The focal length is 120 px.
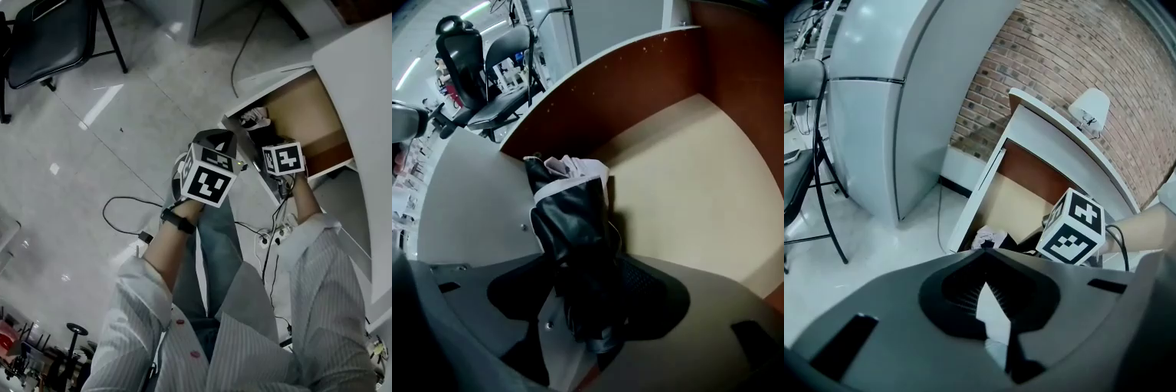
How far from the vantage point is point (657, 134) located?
12.0cm

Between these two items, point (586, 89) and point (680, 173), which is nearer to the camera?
point (586, 89)

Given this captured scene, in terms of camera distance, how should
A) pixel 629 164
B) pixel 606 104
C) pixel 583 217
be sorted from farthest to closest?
pixel 629 164 → pixel 606 104 → pixel 583 217

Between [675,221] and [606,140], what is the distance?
0.425 feet

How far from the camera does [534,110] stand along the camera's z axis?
8.8 cm

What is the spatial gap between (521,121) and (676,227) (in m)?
0.187

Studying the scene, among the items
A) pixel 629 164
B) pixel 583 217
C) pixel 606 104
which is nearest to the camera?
pixel 583 217

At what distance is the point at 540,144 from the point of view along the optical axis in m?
0.122

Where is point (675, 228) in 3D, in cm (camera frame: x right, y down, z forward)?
(8.7, 3.3, 9.8)

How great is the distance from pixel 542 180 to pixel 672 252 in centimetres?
14.2

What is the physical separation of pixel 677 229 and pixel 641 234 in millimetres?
37

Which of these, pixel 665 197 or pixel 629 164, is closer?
pixel 665 197

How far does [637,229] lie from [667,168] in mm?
75

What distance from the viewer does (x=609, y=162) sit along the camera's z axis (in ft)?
0.479

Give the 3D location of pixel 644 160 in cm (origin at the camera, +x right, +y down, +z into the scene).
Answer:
(6.6, -4.2, 12.5)

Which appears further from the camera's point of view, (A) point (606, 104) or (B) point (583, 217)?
(A) point (606, 104)

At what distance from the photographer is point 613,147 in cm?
14.6

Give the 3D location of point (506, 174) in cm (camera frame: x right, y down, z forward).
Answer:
(-8.2, -2.2, 10.1)

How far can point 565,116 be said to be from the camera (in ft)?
0.342

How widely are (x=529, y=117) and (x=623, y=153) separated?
11.3 centimetres

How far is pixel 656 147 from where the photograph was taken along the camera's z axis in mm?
119

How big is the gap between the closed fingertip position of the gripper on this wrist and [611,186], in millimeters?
81

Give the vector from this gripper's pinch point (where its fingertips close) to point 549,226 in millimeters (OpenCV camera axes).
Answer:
(-22, -29, -23)

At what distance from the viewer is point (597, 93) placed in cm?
8.9

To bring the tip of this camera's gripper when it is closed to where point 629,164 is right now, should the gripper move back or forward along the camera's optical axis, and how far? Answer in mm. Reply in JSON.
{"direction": "forward", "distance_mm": 26}

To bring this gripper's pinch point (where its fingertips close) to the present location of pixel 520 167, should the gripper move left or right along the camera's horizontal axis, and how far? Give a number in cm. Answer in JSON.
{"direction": "left", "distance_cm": 7.1}

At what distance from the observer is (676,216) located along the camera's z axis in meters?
0.099
